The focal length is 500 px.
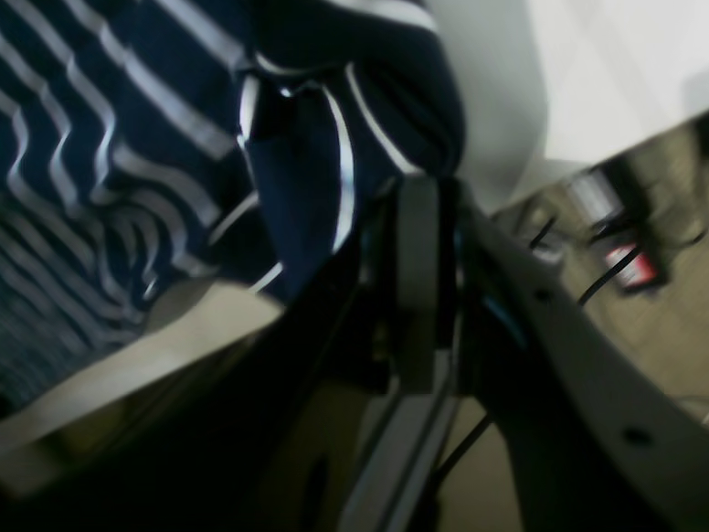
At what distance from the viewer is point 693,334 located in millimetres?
872

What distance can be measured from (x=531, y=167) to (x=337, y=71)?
0.067 m

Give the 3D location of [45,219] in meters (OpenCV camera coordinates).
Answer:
(-0.161, -0.025, 0.292)

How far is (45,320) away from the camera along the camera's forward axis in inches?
14.33

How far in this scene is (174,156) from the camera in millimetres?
215

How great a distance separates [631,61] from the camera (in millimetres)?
125

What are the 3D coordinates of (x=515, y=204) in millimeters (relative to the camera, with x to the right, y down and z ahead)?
(55, -21, 163)

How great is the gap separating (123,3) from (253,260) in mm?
110

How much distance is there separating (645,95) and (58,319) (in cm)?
36.1

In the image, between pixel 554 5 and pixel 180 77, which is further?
pixel 180 77

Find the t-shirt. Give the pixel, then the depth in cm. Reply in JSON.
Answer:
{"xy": [121, 110], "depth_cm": 21.8}

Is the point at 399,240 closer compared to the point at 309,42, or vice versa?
the point at 399,240

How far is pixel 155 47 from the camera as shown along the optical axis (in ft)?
0.626

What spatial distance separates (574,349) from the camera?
0.065m

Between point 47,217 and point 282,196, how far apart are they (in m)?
0.171

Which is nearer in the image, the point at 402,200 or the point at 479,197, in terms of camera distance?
the point at 402,200

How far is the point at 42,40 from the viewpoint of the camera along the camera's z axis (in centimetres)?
22.4

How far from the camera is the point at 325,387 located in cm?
6.9
